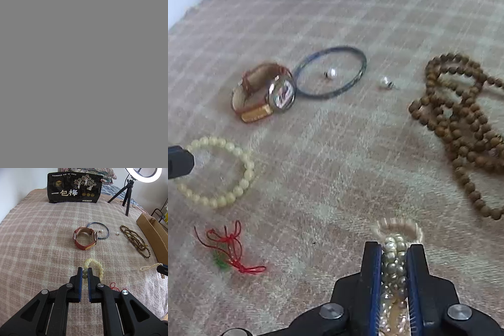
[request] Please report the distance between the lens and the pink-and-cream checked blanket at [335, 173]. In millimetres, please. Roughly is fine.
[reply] 208 millimetres or so.
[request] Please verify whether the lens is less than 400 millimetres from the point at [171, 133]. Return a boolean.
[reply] true
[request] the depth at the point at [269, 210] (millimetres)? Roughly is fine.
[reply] Maybe 208 millimetres.
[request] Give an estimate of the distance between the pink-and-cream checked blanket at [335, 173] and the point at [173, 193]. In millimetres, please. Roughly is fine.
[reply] That's roughly 152 millimetres.
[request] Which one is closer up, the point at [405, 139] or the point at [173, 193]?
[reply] The closer one is the point at [405, 139].
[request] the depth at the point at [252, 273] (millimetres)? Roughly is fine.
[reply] 183 millimetres, roughly.
